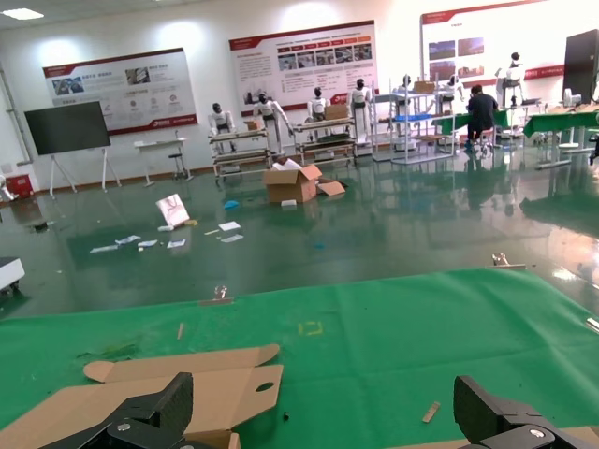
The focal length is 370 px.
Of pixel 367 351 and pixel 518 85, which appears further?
pixel 518 85

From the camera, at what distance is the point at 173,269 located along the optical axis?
307.5 cm

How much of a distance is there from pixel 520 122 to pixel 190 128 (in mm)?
6120

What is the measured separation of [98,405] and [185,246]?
10.575 feet

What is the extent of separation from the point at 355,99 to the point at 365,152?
1.026 meters

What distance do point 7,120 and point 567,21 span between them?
10.060 m

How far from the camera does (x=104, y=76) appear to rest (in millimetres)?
6562

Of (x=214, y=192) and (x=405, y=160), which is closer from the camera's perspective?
(x=214, y=192)

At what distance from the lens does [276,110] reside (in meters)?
7.093

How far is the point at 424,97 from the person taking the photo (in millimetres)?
6695

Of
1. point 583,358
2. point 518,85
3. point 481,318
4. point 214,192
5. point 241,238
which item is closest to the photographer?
point 583,358

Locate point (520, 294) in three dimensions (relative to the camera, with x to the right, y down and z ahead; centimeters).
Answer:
(38.5, 11.8, 63.8)

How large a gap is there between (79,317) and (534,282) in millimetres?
904

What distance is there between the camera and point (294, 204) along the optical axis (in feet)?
14.558

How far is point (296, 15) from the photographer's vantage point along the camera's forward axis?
6.627 meters

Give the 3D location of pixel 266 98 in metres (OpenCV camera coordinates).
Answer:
(-0.678, -2.468, 7.049)

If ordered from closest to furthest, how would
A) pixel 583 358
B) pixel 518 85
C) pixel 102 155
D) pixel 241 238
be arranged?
pixel 583 358, pixel 241 238, pixel 518 85, pixel 102 155

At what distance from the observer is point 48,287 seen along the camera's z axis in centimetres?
297.5

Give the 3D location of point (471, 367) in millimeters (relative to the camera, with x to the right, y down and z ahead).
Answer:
(227, 188, 487)

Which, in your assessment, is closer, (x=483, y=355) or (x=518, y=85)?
(x=483, y=355)

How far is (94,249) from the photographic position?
379.6 centimetres

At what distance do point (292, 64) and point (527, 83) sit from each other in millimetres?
4362

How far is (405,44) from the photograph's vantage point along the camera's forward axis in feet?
22.357
